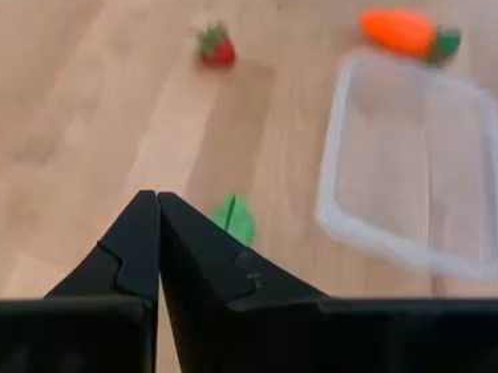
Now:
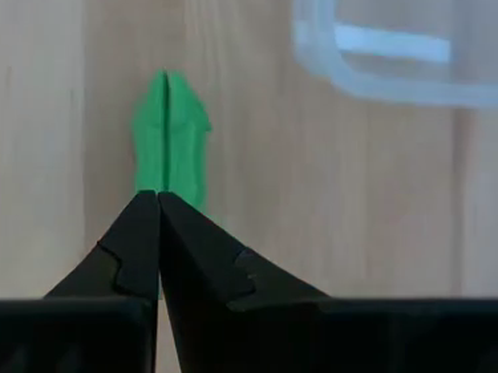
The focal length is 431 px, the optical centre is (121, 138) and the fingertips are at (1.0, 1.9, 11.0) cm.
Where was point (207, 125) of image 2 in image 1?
[252, 233]
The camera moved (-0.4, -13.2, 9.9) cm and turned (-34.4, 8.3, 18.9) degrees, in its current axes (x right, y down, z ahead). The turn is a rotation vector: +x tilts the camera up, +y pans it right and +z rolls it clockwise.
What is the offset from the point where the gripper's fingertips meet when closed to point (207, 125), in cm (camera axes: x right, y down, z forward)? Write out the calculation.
Same point in image 1: (252, 233)
Lens distortion: small
Corrected for the turn = (252, 233) rotated by (34.4, -8.3, -18.9) degrees = (173, -71)
Shift in y = -71 - 125 = -196 px
Pixels from centre = -71 - 138 = -209 px
Depth = (focal length * move down - pixels from centre * move ahead) / shift = (431 * (-13.2) - (-209) * 9.9) / (-196) = (-5689.2 - (-2069.1)) / (-196) = -3620.1 / (-196) = 18.5 cm
Right of the camera = (x - centre x) * depth / focal length = (207 - 121) * 18.5 / 431 = 3.7 cm
Down from the camera = (y - centre y) * depth / focal length = (125 - 138) * 18.5 / 431 = -0.6 cm
Offset = (right, down, depth) - fingertips = (3.7, -0.6, 18.5) - (1.0, 1.9, 11.0) = (2.7, -2.5, 7.5) cm
Between the fingers? no
